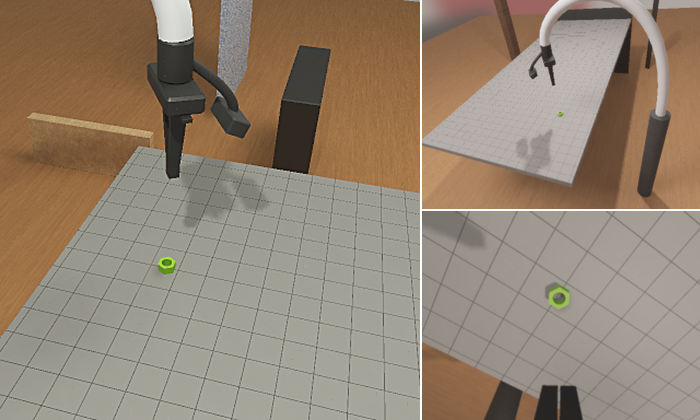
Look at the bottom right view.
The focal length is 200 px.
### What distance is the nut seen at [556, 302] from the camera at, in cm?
26.4 cm

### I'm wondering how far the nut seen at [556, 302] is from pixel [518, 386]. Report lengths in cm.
17.0 cm

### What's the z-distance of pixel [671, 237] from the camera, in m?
0.237 m

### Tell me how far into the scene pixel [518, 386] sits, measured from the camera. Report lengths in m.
0.336 m

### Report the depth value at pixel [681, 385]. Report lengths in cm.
32.7 cm

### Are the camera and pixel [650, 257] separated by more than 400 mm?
No

